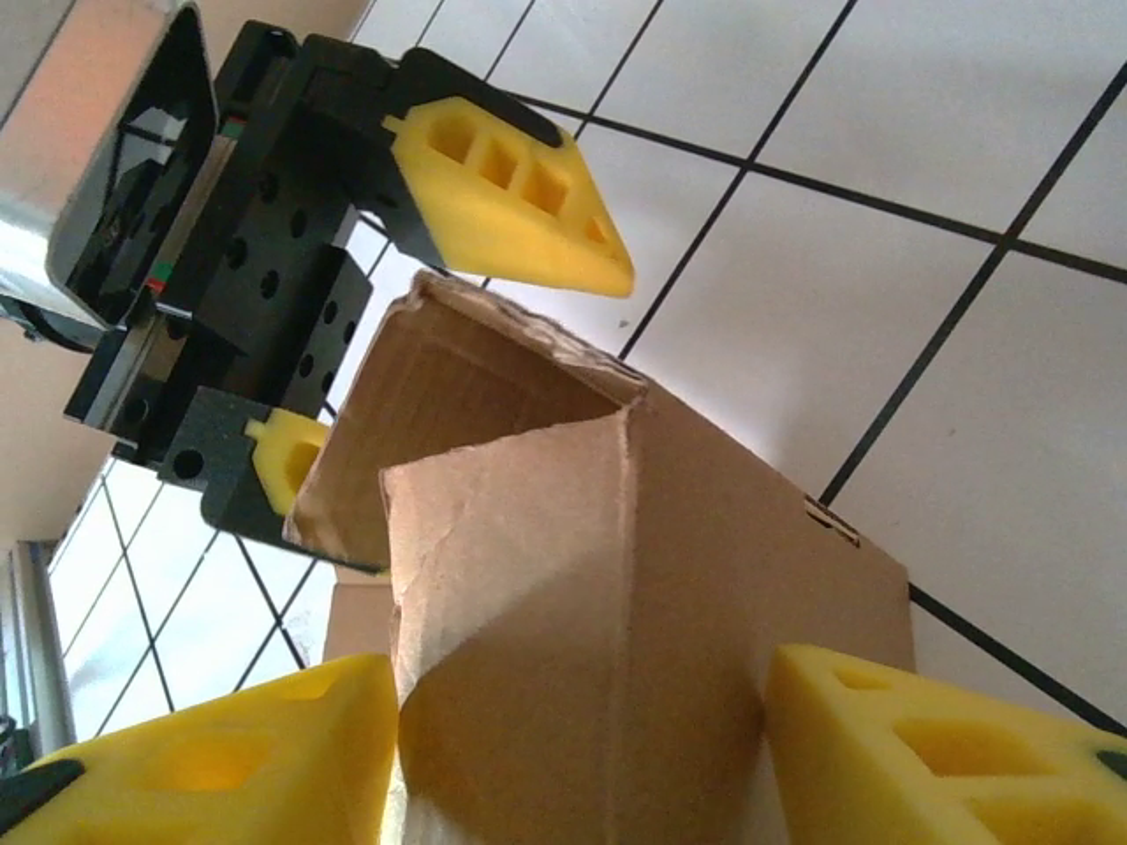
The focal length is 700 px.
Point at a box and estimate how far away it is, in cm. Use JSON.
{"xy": [604, 567], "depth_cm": 7.7}
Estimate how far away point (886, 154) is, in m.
0.233
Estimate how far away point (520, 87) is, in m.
0.375
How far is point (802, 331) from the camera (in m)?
0.233
